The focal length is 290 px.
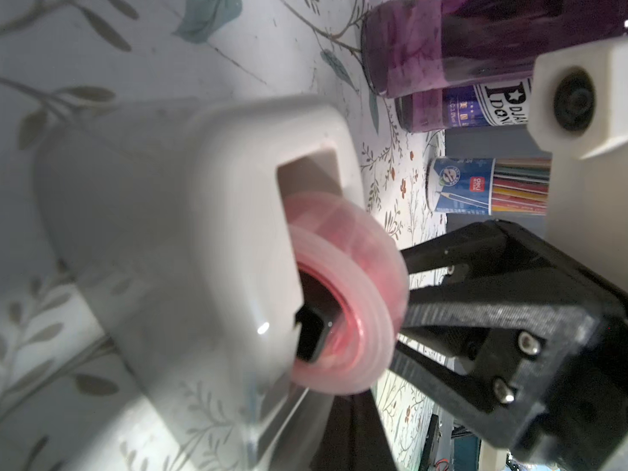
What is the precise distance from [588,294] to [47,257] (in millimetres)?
140

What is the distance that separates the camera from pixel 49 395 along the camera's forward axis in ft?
0.233

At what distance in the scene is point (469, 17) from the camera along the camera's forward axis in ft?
0.468

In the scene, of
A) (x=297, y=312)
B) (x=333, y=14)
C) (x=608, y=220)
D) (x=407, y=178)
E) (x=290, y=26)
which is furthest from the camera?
(x=407, y=178)

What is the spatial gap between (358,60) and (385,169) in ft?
0.255

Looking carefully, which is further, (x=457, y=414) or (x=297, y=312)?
(x=457, y=414)

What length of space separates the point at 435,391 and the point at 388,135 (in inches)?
7.03

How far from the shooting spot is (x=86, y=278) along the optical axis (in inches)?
2.77

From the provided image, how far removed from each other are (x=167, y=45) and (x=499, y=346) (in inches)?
5.34

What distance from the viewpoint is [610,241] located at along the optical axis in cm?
9.0

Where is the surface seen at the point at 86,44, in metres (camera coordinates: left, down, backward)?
(0.050, -0.040, -0.070)

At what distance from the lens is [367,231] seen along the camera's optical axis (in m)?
0.065

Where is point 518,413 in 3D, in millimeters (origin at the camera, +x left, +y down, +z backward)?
(-69, 56, -90)

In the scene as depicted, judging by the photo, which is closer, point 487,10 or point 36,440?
point 36,440

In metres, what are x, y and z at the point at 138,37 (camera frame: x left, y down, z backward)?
(0.043, -0.047, -0.078)

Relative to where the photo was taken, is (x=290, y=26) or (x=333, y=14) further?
(x=333, y=14)

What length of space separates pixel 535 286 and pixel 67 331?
0.126 metres

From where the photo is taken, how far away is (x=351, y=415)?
0.076 m

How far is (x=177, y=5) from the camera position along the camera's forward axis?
3.33 inches

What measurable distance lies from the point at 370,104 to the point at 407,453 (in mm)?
370

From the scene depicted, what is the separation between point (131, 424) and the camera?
0.086 m

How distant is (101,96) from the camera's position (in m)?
0.073

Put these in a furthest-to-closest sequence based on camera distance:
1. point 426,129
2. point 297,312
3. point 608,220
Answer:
point 426,129
point 608,220
point 297,312
